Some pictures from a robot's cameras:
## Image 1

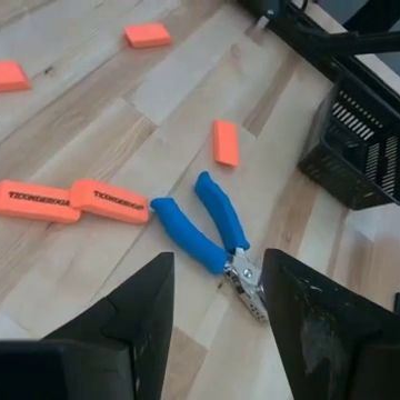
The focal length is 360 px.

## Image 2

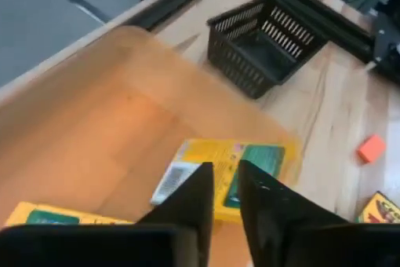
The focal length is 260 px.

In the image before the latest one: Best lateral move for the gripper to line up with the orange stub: left.
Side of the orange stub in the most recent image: right.
